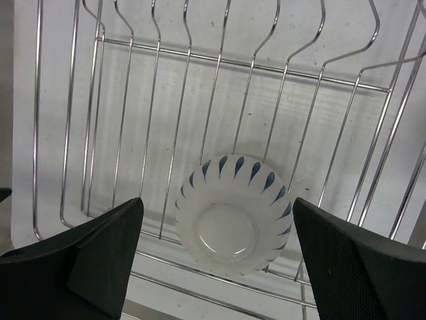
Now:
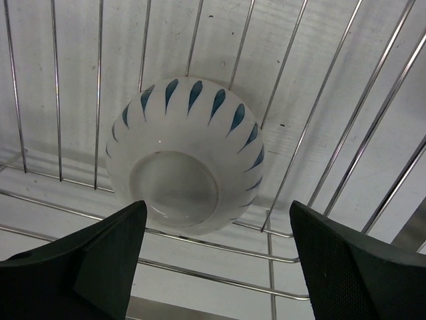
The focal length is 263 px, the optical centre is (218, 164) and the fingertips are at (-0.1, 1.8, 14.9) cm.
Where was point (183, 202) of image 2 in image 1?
[230, 242]
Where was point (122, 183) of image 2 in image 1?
[186, 228]
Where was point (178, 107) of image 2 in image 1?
[228, 174]
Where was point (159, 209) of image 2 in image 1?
[212, 248]
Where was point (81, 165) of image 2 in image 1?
[150, 221]
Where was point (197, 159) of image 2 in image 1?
[241, 209]
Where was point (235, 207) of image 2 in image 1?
[270, 249]
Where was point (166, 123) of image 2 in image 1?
[219, 184]
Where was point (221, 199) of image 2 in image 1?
[259, 241]
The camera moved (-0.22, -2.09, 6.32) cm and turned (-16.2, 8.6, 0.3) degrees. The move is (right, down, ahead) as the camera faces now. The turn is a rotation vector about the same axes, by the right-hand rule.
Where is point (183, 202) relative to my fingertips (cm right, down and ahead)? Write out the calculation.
In image 1: (230, 242)
Lens distortion: small
Corrected for the turn = (230, 242) rotated by (16.2, -8.6, -0.3) degrees = (191, 166)
Shift in y = 166 − 202 = -36 px
Pixels from centre = 166 − 164 = 2 px
Depth = (focal length × move down − pixels from centre × move ahead) / shift = (263 × (-2.09) − 2 × 6.32) / (-36) = (-549.67 − 12.64) / (-36) = -562.31 / (-36) = 15.6 cm
Right of the camera = (x − centre x) × depth / focal length = (183 − 218) × 15.6 / 263 = -2.1 cm
Down from the camera = (y − centre y) × depth / focal length = (202 − 164) × 15.6 / 263 = 2.3 cm
From the fingertips = (right, down, depth) − fingertips = (-2.1, 2.3, 15.6) − (-0.1, 1.8, 14.9) = (-2.0, 0.5, 0.7) cm
If I closed now, would that point be between the fingertips? yes
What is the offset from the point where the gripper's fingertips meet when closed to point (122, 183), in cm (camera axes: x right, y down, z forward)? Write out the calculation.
In image 1: (186, 228)
Lens distortion: small
Corrected for the turn = (186, 228) rotated by (16.2, -8.6, -0.3) degrees = (146, 153)
Shift in y = 153 − 183 = -30 px
Pixels from centre = 153 − 164 = -11 px
Depth = (focal length × move down − pixels from centre × move ahead) / shift = (263 × (-2.09) − (-11) × 6.32) / (-30) = (-549.67 − (-69.52)) / (-30) = -480.15 / (-30) = 16.0 cm
Right of the camera = (x − centre x) × depth / focal length = (122 − 218) × 16.0 / 263 = -5.8 cm
Down from the camera = (y − centre y) × depth / focal length = (183 − 164) × 16.0 / 263 = 1.2 cm
From the fingertips = (right, down, depth) − fingertips = (-5.8, 1.2, 16.0) − (-0.1, 1.8, 14.9) = (-5.7, -0.6, 1.1) cm
If I closed now, would that point be between the fingertips? no
